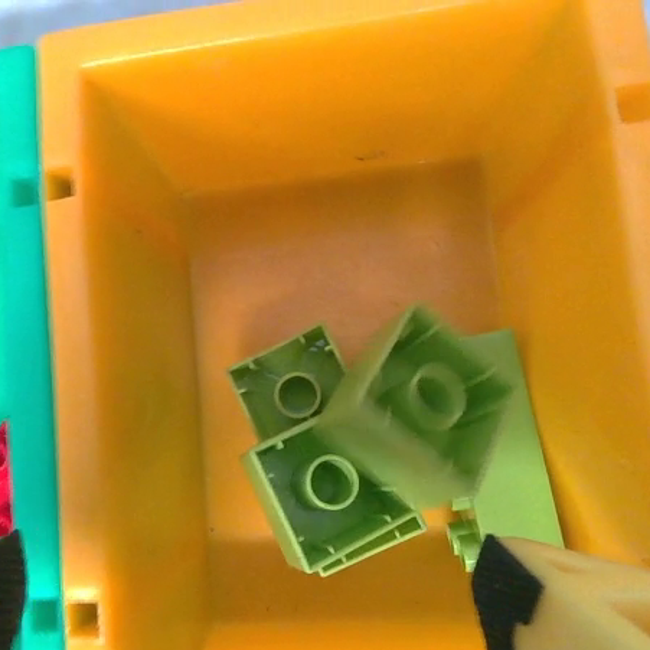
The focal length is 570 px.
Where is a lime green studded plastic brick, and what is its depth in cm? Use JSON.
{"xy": [332, 518], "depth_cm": 14.0}
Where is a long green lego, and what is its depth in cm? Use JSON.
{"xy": [418, 410], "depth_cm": 13.5}
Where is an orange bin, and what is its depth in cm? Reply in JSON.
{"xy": [270, 169], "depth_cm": 17.5}
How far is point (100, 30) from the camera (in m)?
0.121
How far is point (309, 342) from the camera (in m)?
0.162
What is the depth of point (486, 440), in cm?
13.2
